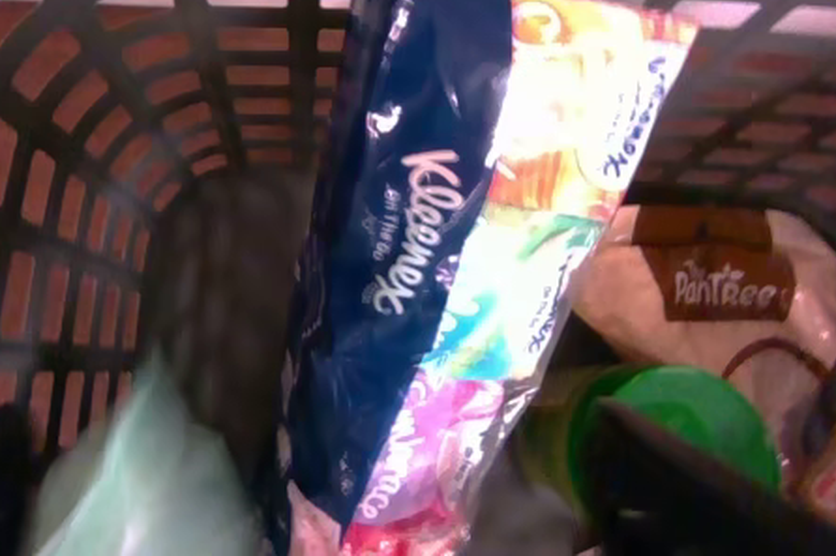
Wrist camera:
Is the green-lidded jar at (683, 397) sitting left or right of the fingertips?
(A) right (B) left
A
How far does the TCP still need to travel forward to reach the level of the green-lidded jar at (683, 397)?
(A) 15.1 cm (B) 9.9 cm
B
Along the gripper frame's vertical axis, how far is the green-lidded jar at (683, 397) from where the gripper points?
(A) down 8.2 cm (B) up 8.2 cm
A
